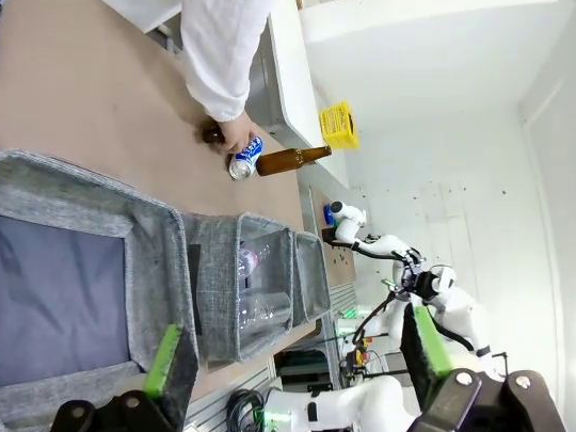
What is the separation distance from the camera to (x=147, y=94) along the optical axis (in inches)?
22.26

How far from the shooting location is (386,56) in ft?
7.703

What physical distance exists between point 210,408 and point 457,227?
10.137ft

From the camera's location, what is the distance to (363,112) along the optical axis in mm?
3205

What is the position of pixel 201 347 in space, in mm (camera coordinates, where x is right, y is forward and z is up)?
(-126, 531, -191)

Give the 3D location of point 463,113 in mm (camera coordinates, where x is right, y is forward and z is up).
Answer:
(1647, 3294, 963)

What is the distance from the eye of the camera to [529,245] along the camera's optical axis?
118.75 inches

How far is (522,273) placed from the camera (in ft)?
9.929

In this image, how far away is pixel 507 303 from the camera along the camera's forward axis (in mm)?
3063

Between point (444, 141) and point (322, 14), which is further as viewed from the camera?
point (444, 141)

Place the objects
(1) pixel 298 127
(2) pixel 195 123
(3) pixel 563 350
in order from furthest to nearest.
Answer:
(3) pixel 563 350 → (1) pixel 298 127 → (2) pixel 195 123

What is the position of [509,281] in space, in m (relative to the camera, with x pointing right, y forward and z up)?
(2.007, 3.078, -0.580)

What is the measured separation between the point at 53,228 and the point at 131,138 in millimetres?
204

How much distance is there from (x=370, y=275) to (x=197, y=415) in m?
2.917

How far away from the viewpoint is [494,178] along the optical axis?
3200 millimetres

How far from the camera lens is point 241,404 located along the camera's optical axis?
886 millimetres

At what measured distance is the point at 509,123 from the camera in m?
3.147

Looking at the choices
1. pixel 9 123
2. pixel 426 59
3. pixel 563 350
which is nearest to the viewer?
pixel 9 123

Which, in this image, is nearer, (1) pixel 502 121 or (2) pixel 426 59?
(2) pixel 426 59

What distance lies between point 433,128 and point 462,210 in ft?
2.699

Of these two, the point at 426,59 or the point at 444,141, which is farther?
the point at 444,141

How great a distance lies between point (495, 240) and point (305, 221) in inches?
82.90

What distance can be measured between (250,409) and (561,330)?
325.0cm
